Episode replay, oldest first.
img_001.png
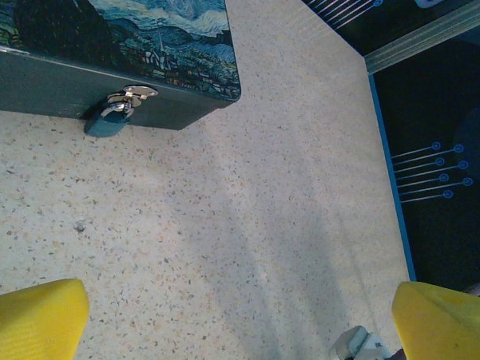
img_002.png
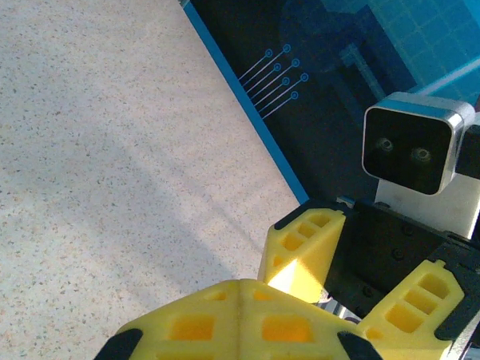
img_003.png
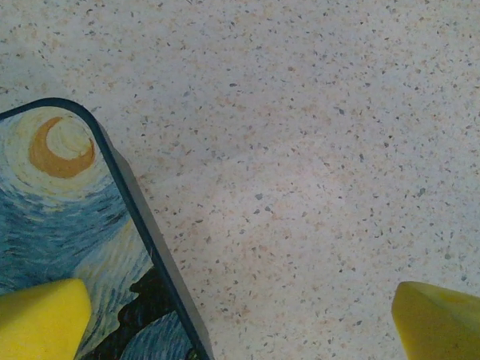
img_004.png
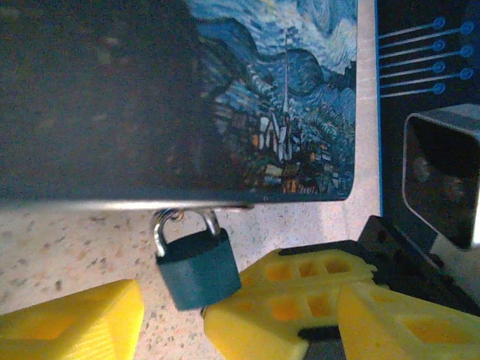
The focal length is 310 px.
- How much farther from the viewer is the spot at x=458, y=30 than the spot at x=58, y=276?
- Roughly 42 cm.
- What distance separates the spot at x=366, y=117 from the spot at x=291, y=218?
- Roughly 30 cm.
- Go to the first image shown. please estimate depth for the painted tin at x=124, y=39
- Roughly 18 cm.
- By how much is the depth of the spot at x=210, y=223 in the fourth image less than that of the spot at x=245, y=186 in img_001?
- 24 cm.
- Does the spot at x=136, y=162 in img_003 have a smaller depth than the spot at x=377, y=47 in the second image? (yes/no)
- Yes.
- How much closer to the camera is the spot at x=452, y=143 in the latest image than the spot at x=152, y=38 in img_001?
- 9 cm.
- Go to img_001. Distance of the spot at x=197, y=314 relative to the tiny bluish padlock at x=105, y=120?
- Roughly 17 cm.
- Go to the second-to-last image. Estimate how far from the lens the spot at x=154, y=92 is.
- Roughly 18 cm.
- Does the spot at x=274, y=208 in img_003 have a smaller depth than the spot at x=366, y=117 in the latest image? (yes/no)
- Yes.
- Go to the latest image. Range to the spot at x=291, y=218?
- Roughly 26 cm.
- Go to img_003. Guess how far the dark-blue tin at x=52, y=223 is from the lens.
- Roughly 9 cm.
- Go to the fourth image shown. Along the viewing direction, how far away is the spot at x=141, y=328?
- Roughly 14 cm.
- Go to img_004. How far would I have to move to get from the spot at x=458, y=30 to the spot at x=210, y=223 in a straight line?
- Roughly 63 cm.
